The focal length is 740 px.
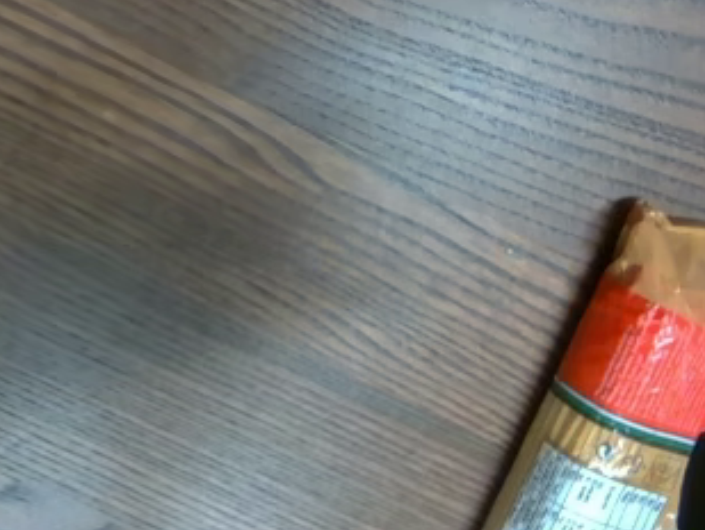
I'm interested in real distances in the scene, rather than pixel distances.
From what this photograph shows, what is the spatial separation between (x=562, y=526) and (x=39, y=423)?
184mm

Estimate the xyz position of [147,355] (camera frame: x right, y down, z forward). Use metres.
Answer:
(-0.073, 0.032, 0.261)

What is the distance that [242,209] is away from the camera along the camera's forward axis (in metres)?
0.252

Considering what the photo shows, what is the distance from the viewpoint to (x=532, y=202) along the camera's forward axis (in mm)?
265

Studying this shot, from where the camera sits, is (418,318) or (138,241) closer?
(138,241)

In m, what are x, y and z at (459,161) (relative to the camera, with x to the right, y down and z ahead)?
(0.036, -0.036, 0.258)

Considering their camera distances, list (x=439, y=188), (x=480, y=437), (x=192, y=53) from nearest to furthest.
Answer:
(x=192, y=53) → (x=439, y=188) → (x=480, y=437)

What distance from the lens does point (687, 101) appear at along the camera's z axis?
26.3cm

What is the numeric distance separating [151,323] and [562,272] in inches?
5.79

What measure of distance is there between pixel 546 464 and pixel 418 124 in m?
0.124

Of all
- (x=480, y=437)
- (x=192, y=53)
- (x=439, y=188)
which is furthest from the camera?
(x=480, y=437)

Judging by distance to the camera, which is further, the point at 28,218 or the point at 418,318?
the point at 418,318

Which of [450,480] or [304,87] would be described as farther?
[450,480]

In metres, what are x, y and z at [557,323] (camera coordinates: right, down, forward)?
(0.073, 0.020, 0.278)

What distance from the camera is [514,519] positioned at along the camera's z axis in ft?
0.894

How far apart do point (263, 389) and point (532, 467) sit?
0.321 feet

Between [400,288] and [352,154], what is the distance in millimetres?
51

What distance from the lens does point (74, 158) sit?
9.45 inches

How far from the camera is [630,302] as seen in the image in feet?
0.831

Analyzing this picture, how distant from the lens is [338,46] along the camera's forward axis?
0.243 metres

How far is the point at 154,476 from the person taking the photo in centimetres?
27.3

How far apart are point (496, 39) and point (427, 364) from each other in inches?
4.57

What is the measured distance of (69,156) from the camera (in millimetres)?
240
